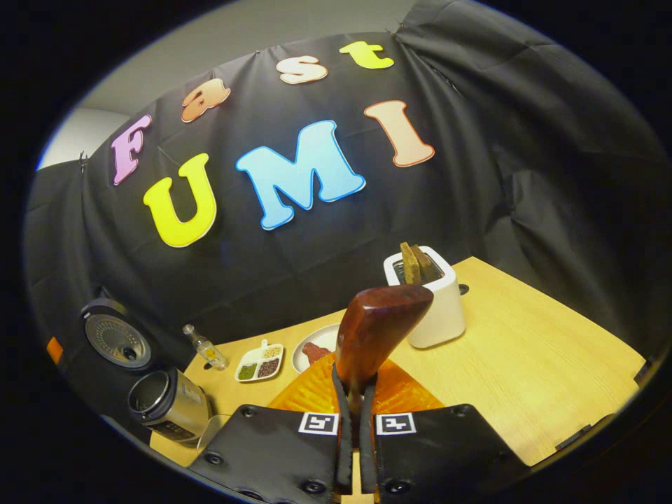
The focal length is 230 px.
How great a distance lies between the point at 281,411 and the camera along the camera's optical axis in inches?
2.48

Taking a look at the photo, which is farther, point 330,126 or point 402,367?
point 330,126

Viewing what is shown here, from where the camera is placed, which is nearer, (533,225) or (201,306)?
(533,225)

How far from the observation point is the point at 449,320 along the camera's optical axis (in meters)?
0.35

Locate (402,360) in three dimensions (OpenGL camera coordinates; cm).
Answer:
(12.9, -24.8, -39.0)

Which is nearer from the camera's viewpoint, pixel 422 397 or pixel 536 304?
pixel 422 397

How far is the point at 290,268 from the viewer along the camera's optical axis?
728 mm

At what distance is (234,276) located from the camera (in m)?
0.72

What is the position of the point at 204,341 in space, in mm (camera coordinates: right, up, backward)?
(-413, -305, -556)

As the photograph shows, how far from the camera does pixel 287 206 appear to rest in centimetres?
68.9

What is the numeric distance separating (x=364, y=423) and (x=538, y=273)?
0.86 m

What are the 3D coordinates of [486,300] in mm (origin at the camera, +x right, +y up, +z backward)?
(353, -130, -432)

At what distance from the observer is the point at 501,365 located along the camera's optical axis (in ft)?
0.83

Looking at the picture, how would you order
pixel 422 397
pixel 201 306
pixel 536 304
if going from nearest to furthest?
pixel 422 397 < pixel 536 304 < pixel 201 306

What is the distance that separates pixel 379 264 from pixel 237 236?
1.584 ft

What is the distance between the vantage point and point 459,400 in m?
0.23

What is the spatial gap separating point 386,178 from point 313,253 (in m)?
0.36

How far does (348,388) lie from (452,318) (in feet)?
1.10

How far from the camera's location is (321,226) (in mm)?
703

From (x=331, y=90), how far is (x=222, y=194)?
1.851ft

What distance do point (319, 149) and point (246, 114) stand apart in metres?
0.33

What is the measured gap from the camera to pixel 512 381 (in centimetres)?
20.8

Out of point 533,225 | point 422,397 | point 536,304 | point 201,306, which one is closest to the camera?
point 422,397
